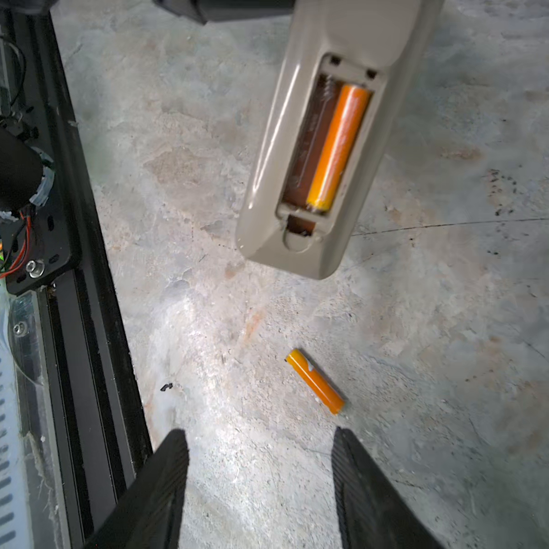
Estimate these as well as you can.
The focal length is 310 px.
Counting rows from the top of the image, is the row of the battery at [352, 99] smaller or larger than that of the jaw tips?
Smaller.

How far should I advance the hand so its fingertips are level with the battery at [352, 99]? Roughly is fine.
6 centimetres.

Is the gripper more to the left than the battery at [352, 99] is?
Yes.

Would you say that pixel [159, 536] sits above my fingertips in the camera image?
No.

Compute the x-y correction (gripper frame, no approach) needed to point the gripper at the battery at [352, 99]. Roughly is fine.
Right 4 centimetres and up 9 centimetres.

